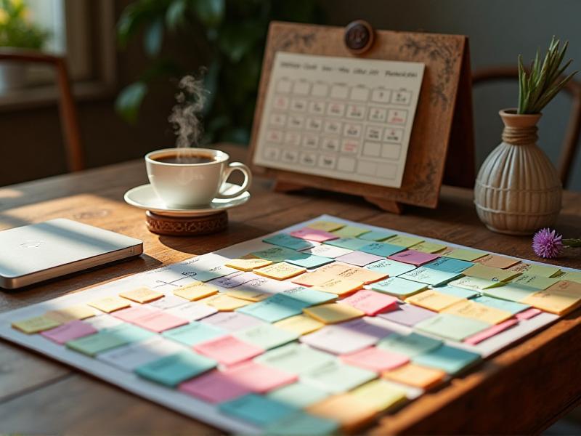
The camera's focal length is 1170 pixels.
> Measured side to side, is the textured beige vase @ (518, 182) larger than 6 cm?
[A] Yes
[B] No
A
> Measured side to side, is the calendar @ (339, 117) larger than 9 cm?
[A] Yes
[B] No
A
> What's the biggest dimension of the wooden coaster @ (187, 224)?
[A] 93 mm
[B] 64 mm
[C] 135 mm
A
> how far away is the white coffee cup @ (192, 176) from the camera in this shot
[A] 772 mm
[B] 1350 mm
B
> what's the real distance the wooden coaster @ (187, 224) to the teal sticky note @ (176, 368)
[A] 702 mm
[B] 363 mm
B
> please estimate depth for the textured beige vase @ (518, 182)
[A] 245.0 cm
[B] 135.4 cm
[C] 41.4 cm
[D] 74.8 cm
B
